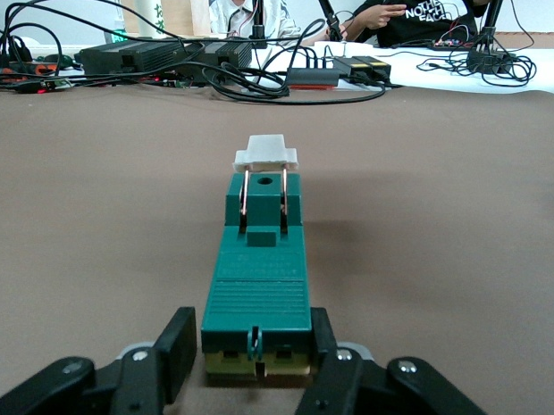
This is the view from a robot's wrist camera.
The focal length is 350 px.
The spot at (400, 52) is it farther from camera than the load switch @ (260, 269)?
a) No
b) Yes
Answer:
b)
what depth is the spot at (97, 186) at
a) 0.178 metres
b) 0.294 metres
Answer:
b)
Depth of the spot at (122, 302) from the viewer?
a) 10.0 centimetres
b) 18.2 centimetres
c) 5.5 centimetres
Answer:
b)
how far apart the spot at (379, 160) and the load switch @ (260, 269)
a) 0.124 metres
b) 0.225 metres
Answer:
b)
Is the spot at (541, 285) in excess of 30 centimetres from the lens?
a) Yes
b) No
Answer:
b)
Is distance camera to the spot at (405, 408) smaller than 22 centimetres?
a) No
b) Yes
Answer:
b)
